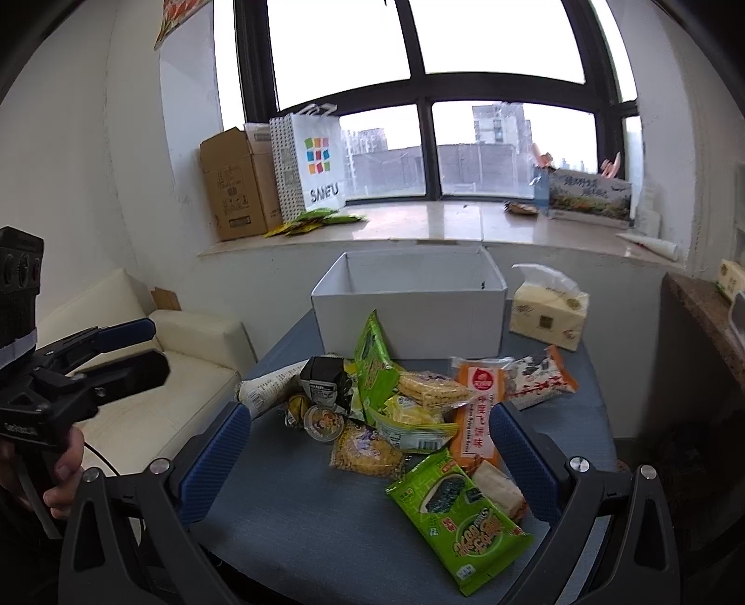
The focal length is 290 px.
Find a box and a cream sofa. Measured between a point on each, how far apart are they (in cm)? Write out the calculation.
Box: at (410, 317), depth ≈ 40.8 cm
Cream sofa: at (186, 354), depth ≈ 103.5 cm
Gap in the image plane ≈ 83.6 cm
Depth gap = 103.5 - 40.8 = 62.7 cm
Total distance = sqrt(gap in the image plane^2 + depth gap^2) = sqrt(83.6^2 + 62.7^2) = 104.5 cm
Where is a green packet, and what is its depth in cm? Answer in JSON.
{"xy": [457, 512], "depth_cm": 21.2}
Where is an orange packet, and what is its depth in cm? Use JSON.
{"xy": [480, 410], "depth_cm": 29.0}
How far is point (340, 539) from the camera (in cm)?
22.1
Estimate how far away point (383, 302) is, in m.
0.403
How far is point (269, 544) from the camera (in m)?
0.216
